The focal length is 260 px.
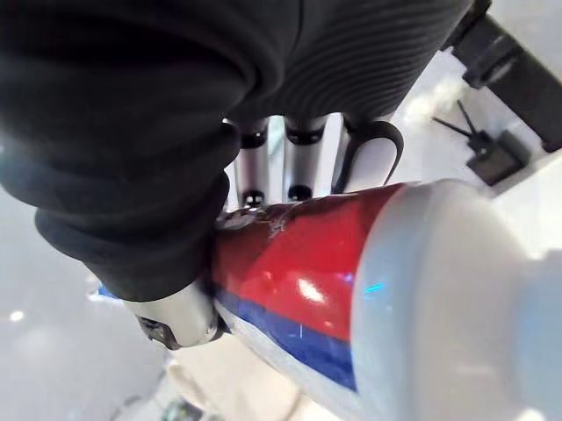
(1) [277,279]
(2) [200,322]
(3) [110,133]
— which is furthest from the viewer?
(2) [200,322]

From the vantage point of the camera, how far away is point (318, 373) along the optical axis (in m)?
0.061

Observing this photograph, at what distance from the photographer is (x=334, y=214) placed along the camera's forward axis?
6.6 centimetres

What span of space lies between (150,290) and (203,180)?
0.044 m

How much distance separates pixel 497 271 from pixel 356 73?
0.178 feet

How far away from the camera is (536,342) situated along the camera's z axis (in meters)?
0.046

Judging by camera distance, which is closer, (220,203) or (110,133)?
(110,133)

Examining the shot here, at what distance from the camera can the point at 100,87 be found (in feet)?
0.138

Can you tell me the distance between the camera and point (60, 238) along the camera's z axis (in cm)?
6.7

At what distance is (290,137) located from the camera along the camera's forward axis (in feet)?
0.368

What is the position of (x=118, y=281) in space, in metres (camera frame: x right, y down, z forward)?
(-0.047, 0.019, 0.080)

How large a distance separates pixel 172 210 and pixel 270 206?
3.2cm

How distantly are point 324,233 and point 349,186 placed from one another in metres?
0.055

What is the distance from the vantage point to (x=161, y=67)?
4.2 centimetres

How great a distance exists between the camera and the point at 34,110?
4.3cm

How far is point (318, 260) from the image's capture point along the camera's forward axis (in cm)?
6.3

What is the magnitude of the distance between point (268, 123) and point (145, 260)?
7.9 cm

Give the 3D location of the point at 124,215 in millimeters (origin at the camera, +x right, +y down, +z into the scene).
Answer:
(-34, -1, 61)

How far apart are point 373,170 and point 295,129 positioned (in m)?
0.035

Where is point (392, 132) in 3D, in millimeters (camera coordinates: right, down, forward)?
(41, -30, 91)

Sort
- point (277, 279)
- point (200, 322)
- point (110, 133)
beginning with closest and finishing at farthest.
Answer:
1. point (110, 133)
2. point (277, 279)
3. point (200, 322)
